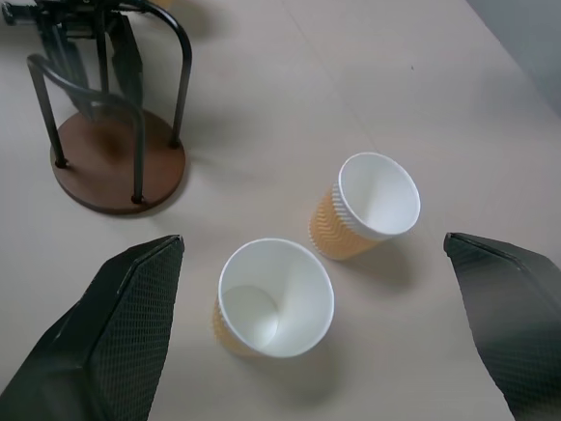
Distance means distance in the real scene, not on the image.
Q1. How much is the distance from the spot at x=552, y=306 to the spot at x=506, y=59? Tell me briefly.
A1. Roughly 76.9 cm.

Q2. Checking: how far is the spot at x=552, y=306 from my camera right now? Tell me briefly.
A2. Close to 6.6 cm.

Q3. Figure out whether the spot at x=170, y=178 or the spot at x=506, y=59 is nearer the camera. Answer in a sentence.
A3. That's the spot at x=170, y=178.

Q4. Any idea how far the spot at x=140, y=253 is from the spot at x=330, y=143? Tell me briefly.
A4. Looks like 35.7 cm.

Q5. Tell me the distance between the camera and the spot at x=140, y=253. Tell me briefly.
A5. Somewhere near 8.2 cm.

Q6. Say the depth of the spot at x=276, y=155. Answer in a sentence.
A6. Its depth is about 38.3 cm.

Q7. does the spot at x=330, y=143 sit closer to the lens than the spot at x=84, y=175 does
Write 1 for yes and 0 for no.
A7. 0

Q8. Next, the distance between the spot at x=170, y=178 and the spot at x=84, y=175. Tell me briefly.
A8. 6.7 cm

